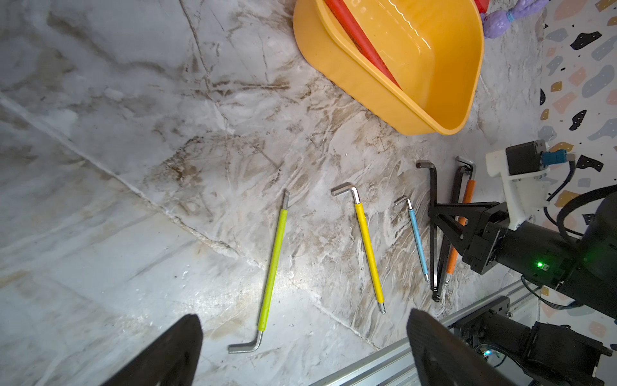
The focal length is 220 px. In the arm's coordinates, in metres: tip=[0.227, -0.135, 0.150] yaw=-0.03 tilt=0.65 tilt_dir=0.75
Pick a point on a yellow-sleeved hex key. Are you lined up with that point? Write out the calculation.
Yellow-sleeved hex key: at (345, 187)
Going straight down, the gripper lands at: (239, 251)
Gap right in the picture ≈ 0.127 m
Gap up in the picture ≈ 0.062 m
Picture right, in the arm's axes = (cos(yaw), sin(yaw)) = (cos(-0.03), sin(-0.03)) = (1.000, -0.030)
Picture up, in the arm's axes = (-sin(yaw), cos(yaw)) = (0.030, 1.000)
Move = gap right · picture right + gap up · picture up = 0.127 · (1.000, -0.030) + 0.062 · (0.030, 1.000) = (0.129, 0.058) m
Goal = tip + move = (0.227, -0.135) + (0.129, 0.058) = (0.356, -0.077) m
Distance to move = √(0.129² + 0.058²) = 0.141 m
Lined up (within 0.02 m)? 0.141 ≥ 0.02, so no
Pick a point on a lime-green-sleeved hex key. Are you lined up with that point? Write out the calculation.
Lime-green-sleeved hex key: at (243, 347)
Going straight down, the gripper lands at: (239, 251)
Gap right in the picture ≈ 0.004 m
Gap up in the picture ≈ -0.094 m
Picture right, in the arm's axes = (cos(yaw), sin(yaw)) = (cos(-0.03), sin(-0.03)) = (1.000, -0.030)
Picture up, in the arm's axes = (-sin(yaw), cos(yaw)) = (0.030, 1.000)
Move = gap right · picture right + gap up · picture up = 0.004 · (1.000, -0.030) + (-0.094) · (0.030, 1.000) = (0.001, -0.094) m
Goal = tip + move = (0.227, -0.135) + (0.001, -0.094) = (0.228, -0.229) m
Distance to move = √(0.001² + (-0.094)²) = 0.094 m
Lined up (within 0.02 m)? 0.094 ≥ 0.02, so no
